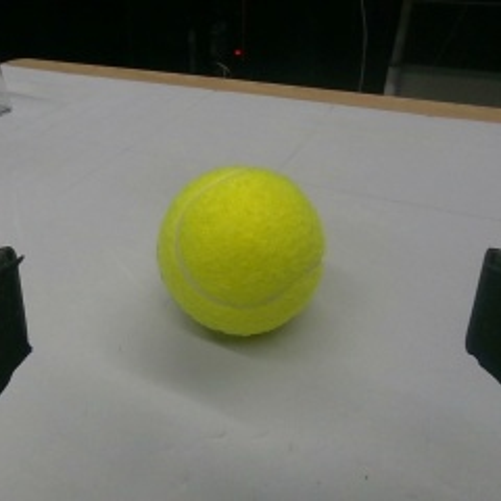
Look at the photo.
**Check whether the ball measures more than 10 cm from side to side. Answer yes or no.**
No

